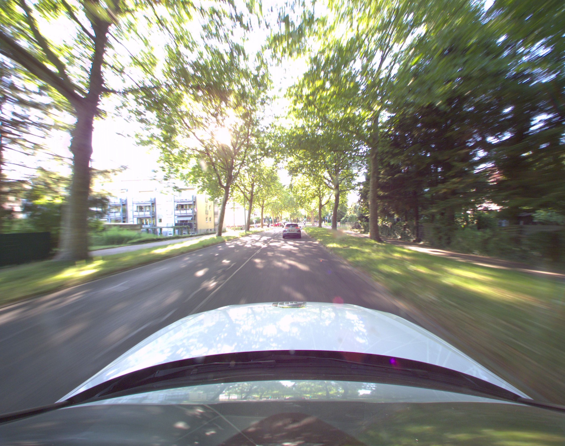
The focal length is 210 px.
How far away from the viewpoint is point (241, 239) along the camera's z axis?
2072 cm

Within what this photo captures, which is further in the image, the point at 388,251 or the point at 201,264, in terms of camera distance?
the point at 388,251

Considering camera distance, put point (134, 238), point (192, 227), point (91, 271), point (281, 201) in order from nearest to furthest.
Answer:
1. point (91, 271)
2. point (134, 238)
3. point (192, 227)
4. point (281, 201)

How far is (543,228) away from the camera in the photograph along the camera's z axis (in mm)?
9894

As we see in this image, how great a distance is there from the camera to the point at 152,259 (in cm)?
863

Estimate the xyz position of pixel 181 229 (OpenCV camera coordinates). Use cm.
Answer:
(-1793, 125, 3624)

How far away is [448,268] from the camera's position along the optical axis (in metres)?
5.82

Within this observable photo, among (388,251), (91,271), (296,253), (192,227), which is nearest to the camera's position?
(91,271)

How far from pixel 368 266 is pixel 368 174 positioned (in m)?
12.2

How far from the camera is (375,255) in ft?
26.5

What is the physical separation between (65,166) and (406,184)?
20.8 m

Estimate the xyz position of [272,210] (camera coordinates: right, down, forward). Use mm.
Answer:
(-5241, -4056, 78632)

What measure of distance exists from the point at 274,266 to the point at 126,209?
49.1 m

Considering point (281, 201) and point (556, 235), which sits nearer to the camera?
point (556, 235)

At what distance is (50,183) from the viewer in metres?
12.9

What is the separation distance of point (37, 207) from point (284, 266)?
17063mm

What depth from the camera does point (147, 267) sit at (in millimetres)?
7485

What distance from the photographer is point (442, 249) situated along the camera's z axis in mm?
13954

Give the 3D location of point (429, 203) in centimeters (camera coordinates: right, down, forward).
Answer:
(1097, -141, 1627)

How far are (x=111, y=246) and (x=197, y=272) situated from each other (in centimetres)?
1517

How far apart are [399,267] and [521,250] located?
8427 millimetres

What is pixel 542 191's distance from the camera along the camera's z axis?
7931 millimetres

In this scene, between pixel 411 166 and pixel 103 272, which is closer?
pixel 103 272
